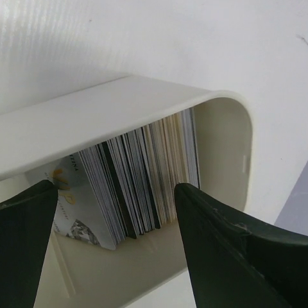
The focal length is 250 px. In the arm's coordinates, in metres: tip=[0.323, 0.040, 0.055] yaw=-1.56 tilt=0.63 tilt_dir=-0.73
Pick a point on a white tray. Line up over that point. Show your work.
White tray: pixel (76, 122)
Where the gripper would land: (115, 183)
Offset right in the picture ~ -0.026 m
Offset up in the picture ~ 0.045 m
Picture right, in the arm's axes = (cos(yaw), sin(yaw)) = (cos(-1.56), sin(-1.56)) = (0.011, -1.000)
Picture up, in the arm's axes = (-sin(yaw), cos(yaw)) = (1.000, 0.011)
Move = offset right * picture right + offset up * picture up = -0.026 * (0.011, -1.000) + 0.045 * (1.000, 0.011) = (0.045, 0.026) m
New position = tip + move = (0.323, 0.040) + (0.045, 0.026) = (0.368, 0.066) m
Length of the move = sqrt(0.045**2 + 0.026**2) = 0.052 m
Already lined up (within 0.02 m)? 0.052 >= 0.02, so no
